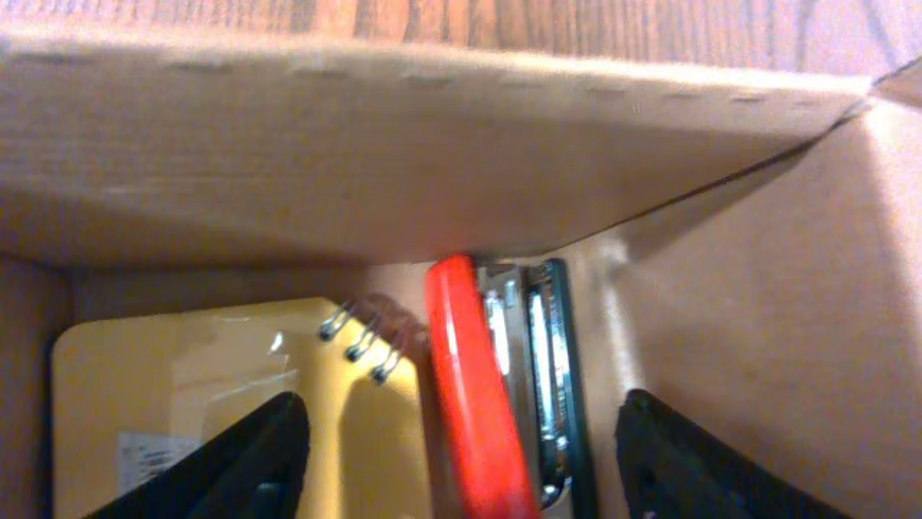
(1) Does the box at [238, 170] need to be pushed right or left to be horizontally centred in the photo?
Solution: right
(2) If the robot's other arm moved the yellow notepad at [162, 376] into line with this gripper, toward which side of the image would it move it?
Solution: right
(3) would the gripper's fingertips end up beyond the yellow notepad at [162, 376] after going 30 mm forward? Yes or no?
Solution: yes
